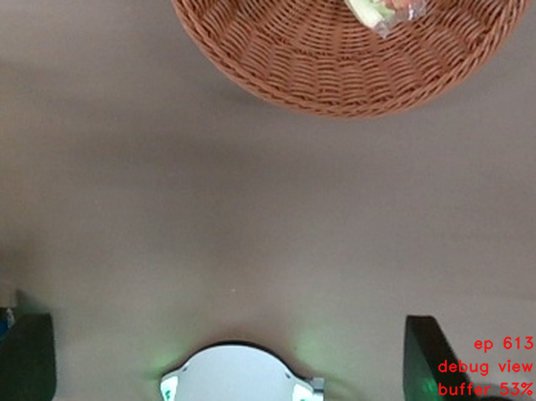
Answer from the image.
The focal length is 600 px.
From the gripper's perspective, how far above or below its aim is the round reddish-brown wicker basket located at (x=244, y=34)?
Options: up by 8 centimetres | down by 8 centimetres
up by 8 centimetres
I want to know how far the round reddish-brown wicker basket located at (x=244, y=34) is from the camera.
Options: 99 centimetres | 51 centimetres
51 centimetres
